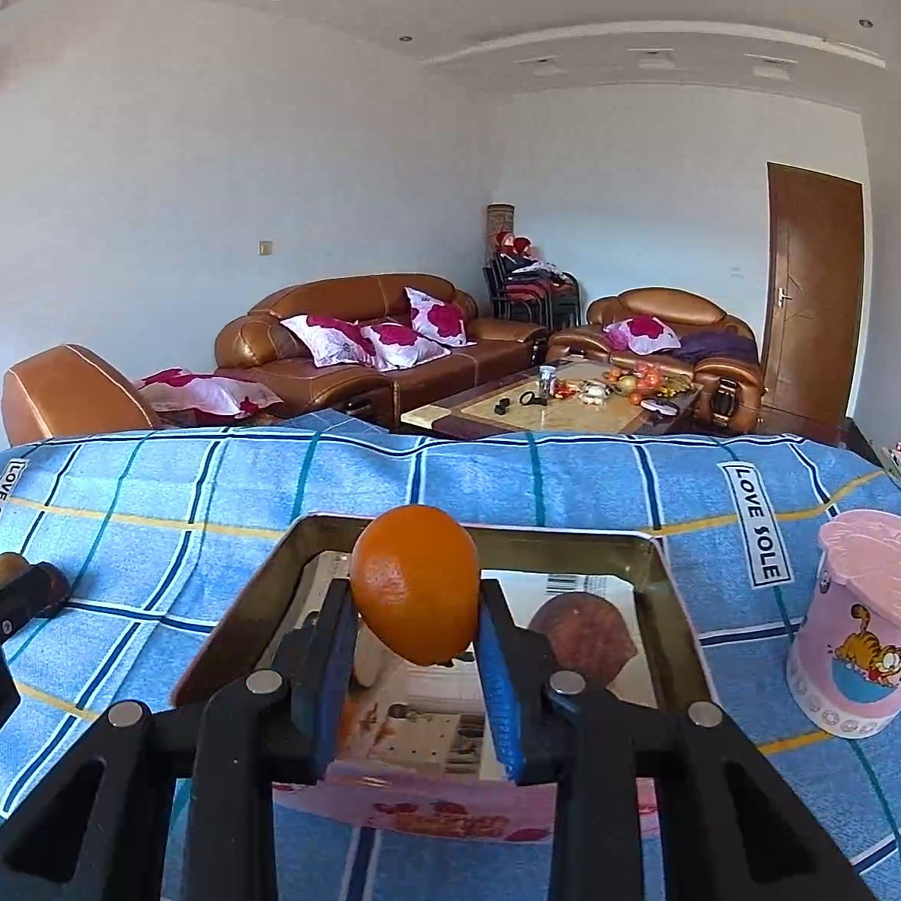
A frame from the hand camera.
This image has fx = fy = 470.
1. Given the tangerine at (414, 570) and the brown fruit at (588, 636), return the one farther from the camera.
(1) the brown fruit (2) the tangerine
1
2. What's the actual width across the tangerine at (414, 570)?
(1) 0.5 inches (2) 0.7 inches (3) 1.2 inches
3
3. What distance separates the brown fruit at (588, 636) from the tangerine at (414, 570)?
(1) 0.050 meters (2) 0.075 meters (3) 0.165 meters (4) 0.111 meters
4
